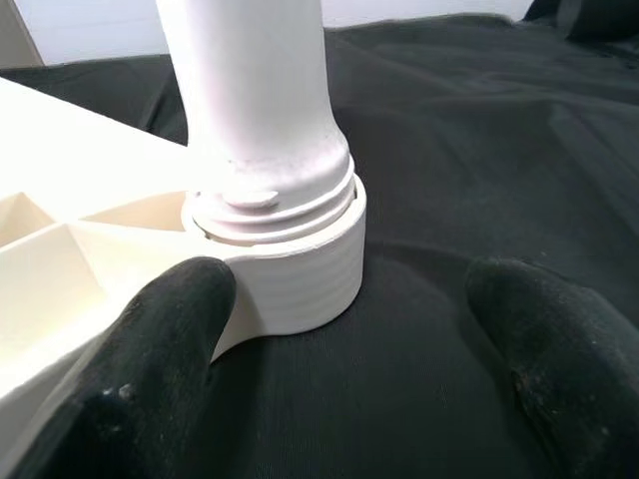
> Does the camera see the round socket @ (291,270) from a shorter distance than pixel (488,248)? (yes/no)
Yes.
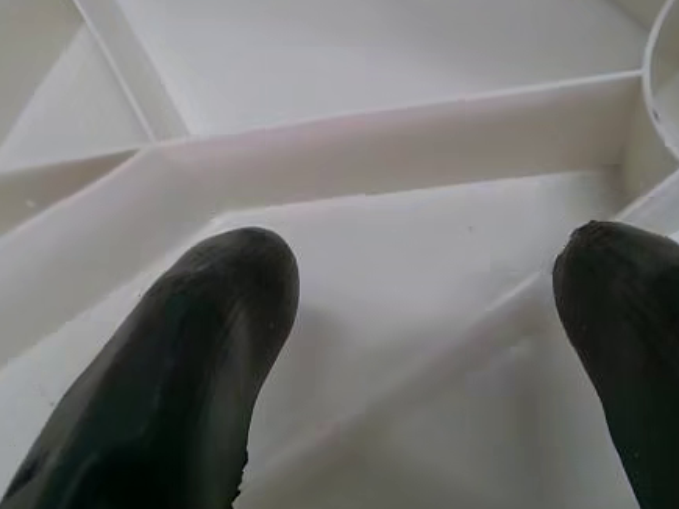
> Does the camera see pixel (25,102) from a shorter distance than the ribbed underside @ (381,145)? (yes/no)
No.
